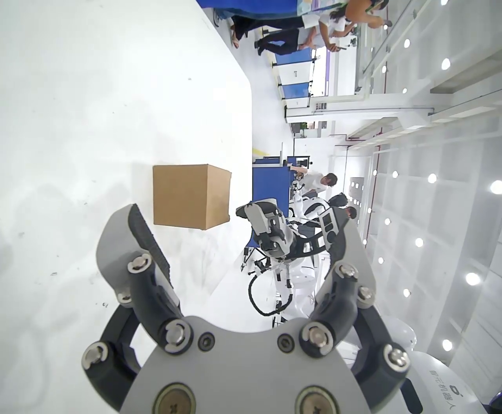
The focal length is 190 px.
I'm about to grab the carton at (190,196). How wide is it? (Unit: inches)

Close to 4.2 in.

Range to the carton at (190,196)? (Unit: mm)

The depth is 237 mm.

